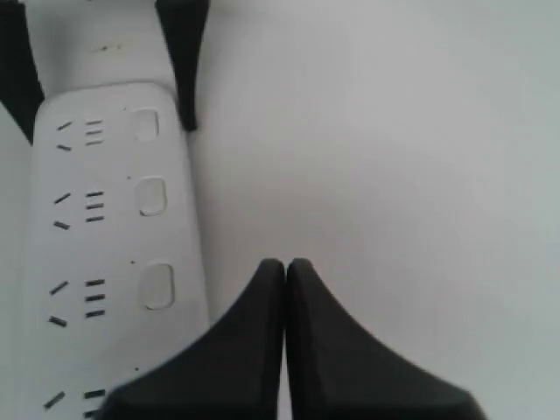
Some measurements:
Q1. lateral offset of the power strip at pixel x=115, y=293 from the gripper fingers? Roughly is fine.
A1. Left 3 inches

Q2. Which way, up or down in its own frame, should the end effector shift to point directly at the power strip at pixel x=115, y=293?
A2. Down

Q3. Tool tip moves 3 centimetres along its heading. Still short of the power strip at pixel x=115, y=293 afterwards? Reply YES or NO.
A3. YES

